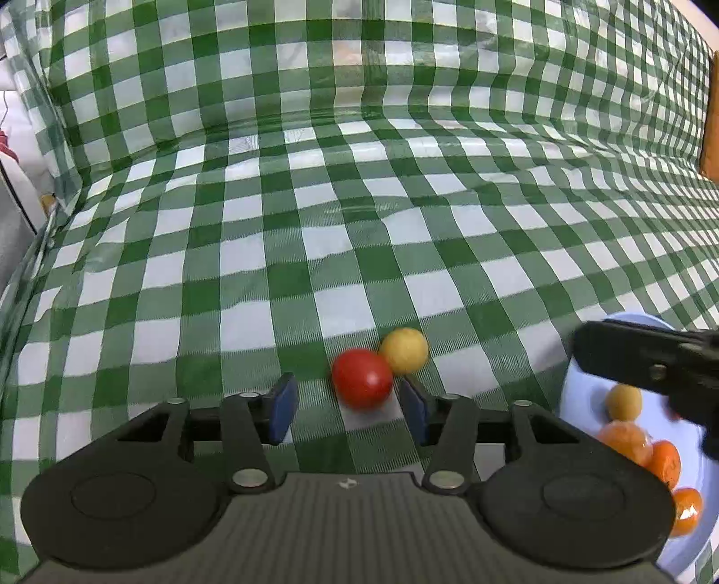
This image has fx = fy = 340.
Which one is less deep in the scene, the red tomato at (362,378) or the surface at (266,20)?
red tomato at (362,378)
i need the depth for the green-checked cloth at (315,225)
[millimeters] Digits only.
254
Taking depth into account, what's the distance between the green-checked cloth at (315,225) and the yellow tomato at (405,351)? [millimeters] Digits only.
126
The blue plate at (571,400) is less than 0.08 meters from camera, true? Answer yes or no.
no
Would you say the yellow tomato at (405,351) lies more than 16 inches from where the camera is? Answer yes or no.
no
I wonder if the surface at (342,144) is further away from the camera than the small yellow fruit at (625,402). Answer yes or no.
yes
